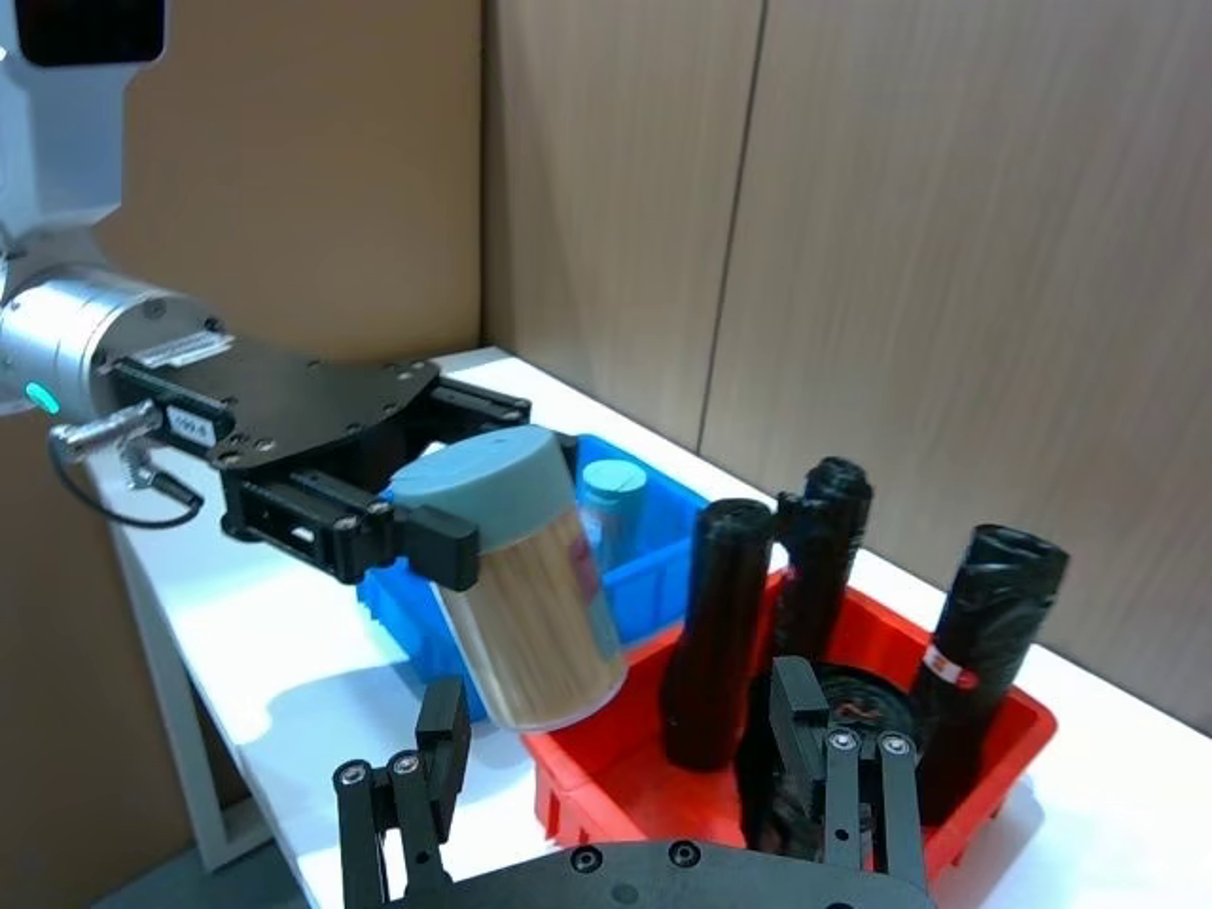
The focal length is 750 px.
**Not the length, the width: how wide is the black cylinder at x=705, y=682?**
approximately 0.038 m

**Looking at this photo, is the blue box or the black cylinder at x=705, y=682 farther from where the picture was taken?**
the blue box

